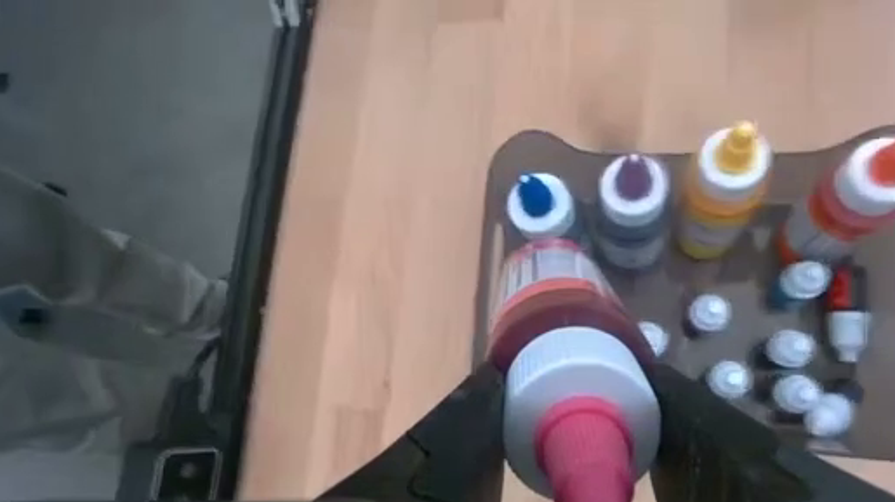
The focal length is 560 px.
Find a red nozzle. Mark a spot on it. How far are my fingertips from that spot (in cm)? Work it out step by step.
Where the fingertips would meet: pixel (571, 407), depth ≈ 10.9 cm
Red nozzle: pixel (584, 443), depth ≈ 8.3 cm
Forward = object depth - fingertip depth = 8.3 - 10.9 = -2.6 cm
Right of the fingertips ≈ -0.1 cm
Down from the fingertips ≈ 0.1 cm
Total distance = √(forward² + right² + down²) = √((-2.6)² + (-0.1)² + 0.1²) = 2.6 cm
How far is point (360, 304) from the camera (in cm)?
35.9
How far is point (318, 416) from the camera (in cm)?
35.3
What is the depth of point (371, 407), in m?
0.35
